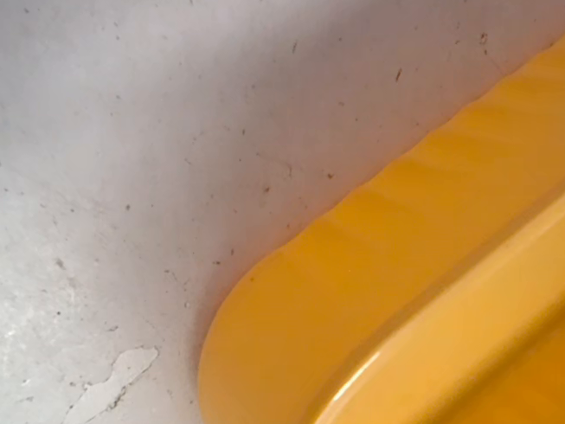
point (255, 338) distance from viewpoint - 0.148 metres.
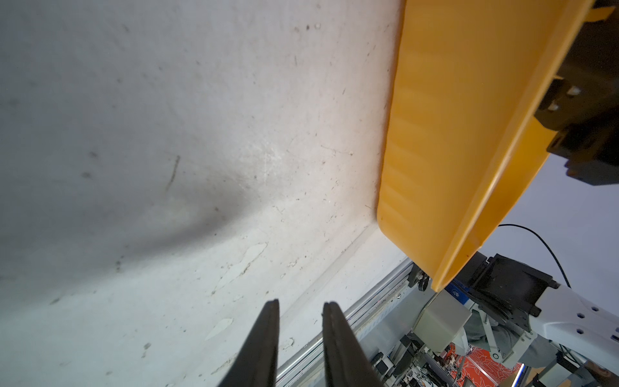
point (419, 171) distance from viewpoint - 0.124 metres.
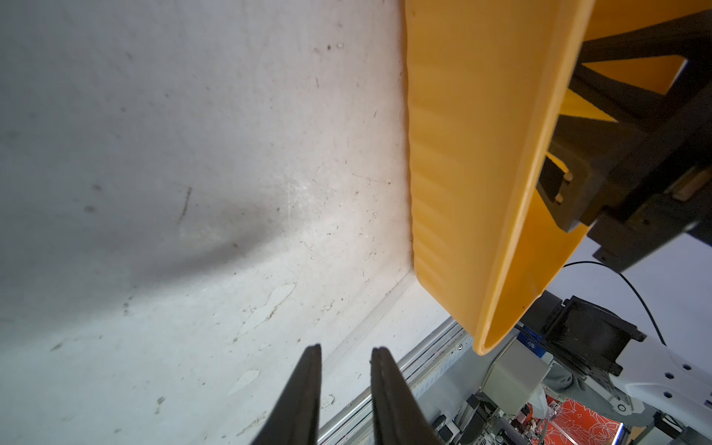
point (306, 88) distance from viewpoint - 0.090 metres.
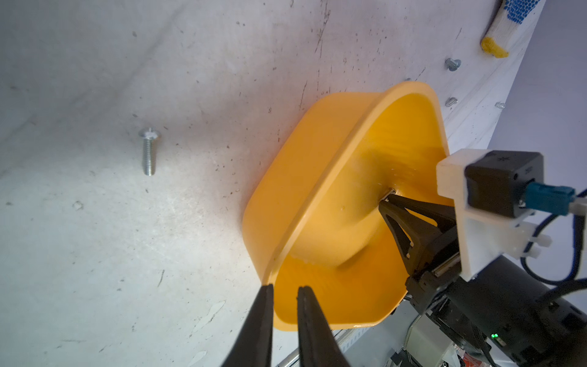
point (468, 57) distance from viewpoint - 0.263 metres.
